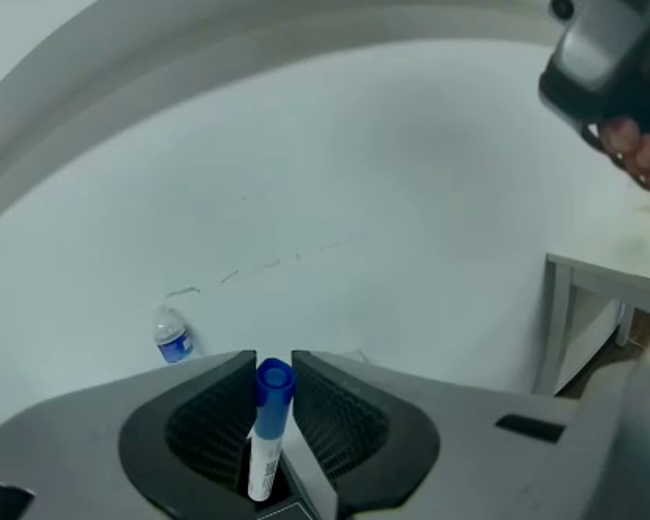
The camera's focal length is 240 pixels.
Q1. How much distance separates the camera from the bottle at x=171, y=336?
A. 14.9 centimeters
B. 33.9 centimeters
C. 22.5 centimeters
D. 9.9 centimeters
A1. B.

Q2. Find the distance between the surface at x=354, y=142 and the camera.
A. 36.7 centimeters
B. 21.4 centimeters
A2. A.

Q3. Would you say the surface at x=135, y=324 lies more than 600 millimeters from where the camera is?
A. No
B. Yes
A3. A.

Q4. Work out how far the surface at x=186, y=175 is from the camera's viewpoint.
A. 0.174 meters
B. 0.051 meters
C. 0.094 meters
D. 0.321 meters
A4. D.

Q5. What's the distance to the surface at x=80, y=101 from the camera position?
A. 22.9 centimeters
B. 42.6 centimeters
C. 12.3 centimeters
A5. A.

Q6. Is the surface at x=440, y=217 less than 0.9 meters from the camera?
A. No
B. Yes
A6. B.

